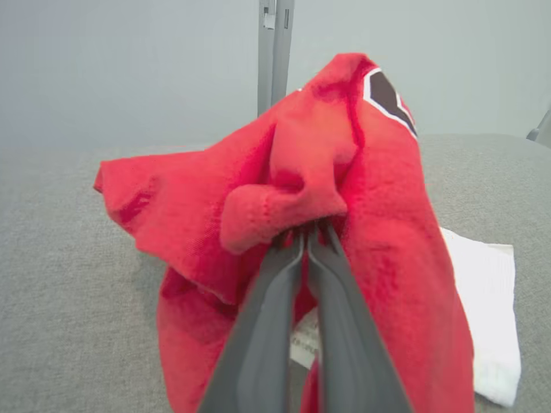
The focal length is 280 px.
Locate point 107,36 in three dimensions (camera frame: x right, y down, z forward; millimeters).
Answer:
(-301, -306, 503)

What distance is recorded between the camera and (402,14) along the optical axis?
0.59 meters

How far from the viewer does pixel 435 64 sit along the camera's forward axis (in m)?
0.68

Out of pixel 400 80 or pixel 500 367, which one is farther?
pixel 400 80

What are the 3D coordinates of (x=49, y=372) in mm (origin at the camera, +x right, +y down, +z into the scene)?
(-120, 89, 154)

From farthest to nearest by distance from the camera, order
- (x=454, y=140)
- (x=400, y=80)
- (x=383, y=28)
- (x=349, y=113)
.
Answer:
1. (x=400, y=80)
2. (x=383, y=28)
3. (x=454, y=140)
4. (x=349, y=113)

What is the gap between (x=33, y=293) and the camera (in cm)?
18.7

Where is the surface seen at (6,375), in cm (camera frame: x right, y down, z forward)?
(-14.2, 8.9, 15.1)

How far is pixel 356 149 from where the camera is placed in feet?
0.36

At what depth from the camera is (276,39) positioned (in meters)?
0.57

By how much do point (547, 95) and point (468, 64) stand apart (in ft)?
1.25

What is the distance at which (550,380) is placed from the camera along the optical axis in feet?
0.53

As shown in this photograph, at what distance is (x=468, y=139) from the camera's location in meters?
0.46

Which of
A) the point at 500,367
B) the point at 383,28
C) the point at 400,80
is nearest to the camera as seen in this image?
the point at 500,367

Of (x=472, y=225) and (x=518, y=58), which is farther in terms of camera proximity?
(x=518, y=58)

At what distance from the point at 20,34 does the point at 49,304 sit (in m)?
0.54

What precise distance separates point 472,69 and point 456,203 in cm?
65.3

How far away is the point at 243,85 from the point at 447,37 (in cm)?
51.7

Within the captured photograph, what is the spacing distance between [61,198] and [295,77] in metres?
0.53

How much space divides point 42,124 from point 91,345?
597 mm

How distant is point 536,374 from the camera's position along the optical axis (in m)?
0.16

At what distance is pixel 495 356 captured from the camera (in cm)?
16.8

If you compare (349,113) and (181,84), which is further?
(181,84)
